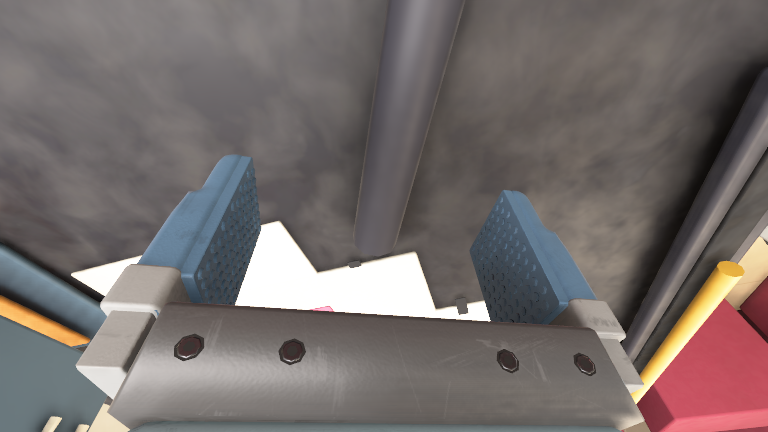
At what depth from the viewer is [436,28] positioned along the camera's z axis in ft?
0.464

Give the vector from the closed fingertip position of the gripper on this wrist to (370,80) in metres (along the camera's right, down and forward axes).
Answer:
(-0.005, -0.079, 0.059)

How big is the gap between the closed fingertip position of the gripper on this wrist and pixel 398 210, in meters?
0.089

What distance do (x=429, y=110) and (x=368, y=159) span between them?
0.158ft

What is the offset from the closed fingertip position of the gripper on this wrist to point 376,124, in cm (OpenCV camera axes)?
(-0.1, -5.0, 4.8)

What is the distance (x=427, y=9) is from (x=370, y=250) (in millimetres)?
160

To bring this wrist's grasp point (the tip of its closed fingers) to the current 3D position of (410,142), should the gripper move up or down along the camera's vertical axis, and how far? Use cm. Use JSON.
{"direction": "up", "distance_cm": 4.0}

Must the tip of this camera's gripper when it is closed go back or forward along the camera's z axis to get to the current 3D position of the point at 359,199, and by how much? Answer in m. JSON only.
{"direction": "forward", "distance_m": 0.096}

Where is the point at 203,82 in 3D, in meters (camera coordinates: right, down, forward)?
(-0.107, -0.079, 0.187)

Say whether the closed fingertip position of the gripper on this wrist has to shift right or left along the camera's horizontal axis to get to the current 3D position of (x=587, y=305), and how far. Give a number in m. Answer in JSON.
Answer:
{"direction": "right", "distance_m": 0.059}

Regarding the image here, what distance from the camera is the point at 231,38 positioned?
0.172 meters

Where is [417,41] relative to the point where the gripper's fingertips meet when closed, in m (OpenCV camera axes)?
(0.018, -0.078, 0.013)

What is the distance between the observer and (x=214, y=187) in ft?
0.314

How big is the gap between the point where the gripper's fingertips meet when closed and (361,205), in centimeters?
9.2

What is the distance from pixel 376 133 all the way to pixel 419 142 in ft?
0.084

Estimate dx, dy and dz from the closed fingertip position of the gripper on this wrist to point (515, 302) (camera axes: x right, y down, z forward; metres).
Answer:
(0.048, 0.032, -0.024)

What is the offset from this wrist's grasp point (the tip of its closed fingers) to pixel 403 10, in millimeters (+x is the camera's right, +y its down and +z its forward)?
(12, -89, 8)

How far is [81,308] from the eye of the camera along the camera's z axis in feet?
1.056

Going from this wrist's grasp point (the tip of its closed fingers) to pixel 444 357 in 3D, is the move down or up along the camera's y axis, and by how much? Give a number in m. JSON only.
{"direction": "down", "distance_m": 0.031}

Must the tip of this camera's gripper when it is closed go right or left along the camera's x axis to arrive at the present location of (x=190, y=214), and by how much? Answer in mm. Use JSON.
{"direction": "left", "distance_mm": 50}
